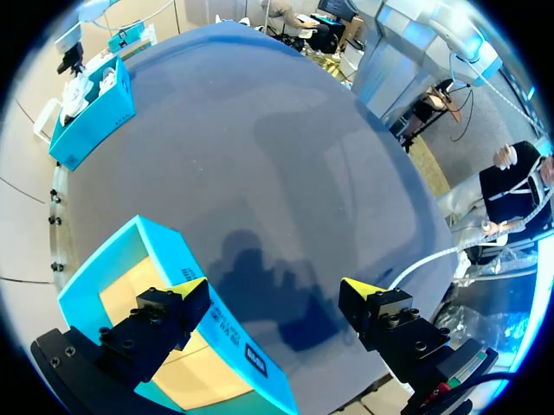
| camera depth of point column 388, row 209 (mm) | 388 |
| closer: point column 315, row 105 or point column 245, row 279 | point column 245, row 279 |
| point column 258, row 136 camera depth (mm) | 390 |
